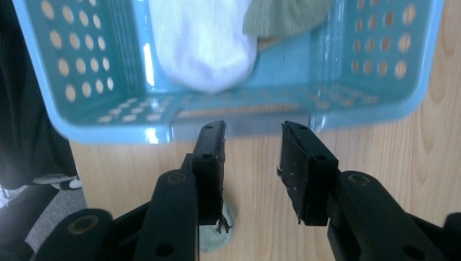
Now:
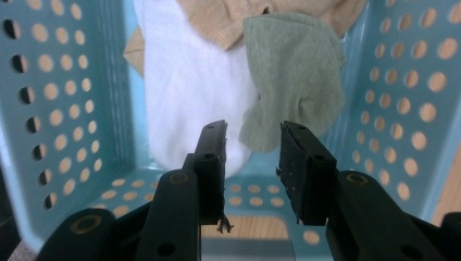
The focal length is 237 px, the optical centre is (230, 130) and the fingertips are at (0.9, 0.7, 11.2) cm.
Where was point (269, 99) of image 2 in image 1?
out of view
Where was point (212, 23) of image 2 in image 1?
out of view
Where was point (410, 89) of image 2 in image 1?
out of view
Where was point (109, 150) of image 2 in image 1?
[119, 72]
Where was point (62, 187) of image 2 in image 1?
[80, 86]
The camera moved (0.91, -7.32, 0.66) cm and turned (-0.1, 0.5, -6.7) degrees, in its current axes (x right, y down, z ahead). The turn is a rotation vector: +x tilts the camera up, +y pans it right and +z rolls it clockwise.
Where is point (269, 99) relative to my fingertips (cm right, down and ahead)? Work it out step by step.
Same point in image 1: out of view, so can't triangulate
Estimated depth ≈ 14.3 cm
Right of the camera = (x - centre x) · depth / focal length = (269 - 230) · 14.3 / 237 = 2.4 cm
Down from the camera = (y - centre y) · depth / focal length = (99 - 130) · 14.3 / 237 = -1.9 cm
Offset = (right, down, depth) - fingertips = (2.4, -1.9, 14.3) - (0.9, 0.7, 11.2) = (1.5, -2.6, 3.1) cm
Is that point where the fingertips would close? no
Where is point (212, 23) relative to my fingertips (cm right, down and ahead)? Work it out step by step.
Same point in image 1: out of view, so can't triangulate
Estimated depth ≈ 14.1 cm
Right of the camera = (x - centre x) · depth / focal length = (212 - 230) · 14.1 / 237 = -1.1 cm
Down from the camera = (y - centre y) · depth / focal length = (23 - 130) · 14.1 / 237 = -6.4 cm
Offset = (right, down, depth) - fingertips = (-1.1, -6.4, 14.1) - (0.9, 0.7, 11.2) = (-2.0, -7.1, 2.9) cm
Is that point where the fingertips would close? no
